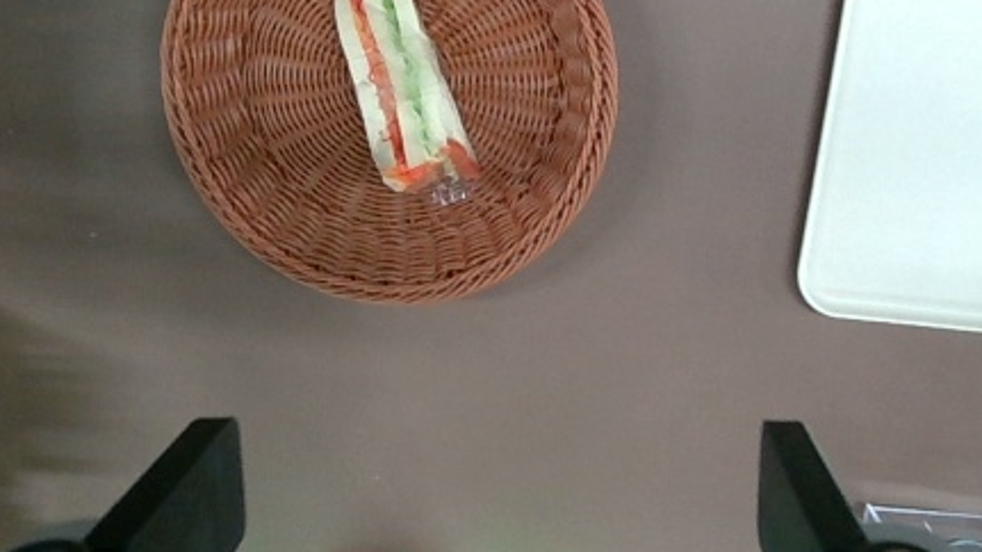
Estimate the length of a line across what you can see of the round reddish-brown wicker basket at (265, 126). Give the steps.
True size ≈ 29.0 cm
Edges: (165, 76), (616, 76)
Size in the image = 616 - 165 = 451 px
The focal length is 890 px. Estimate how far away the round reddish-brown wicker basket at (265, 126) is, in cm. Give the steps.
Distance = focal length × true size / size in the image = 890 × 29.0 / 451 = 57.2 cm
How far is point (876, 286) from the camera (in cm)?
63.6
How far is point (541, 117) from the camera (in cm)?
60.5
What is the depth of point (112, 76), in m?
0.618
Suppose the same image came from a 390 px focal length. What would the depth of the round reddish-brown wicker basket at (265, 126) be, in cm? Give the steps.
Distance = focal length × true size / size in the image = 390 × 29.0 / 451 = 25.1 cm
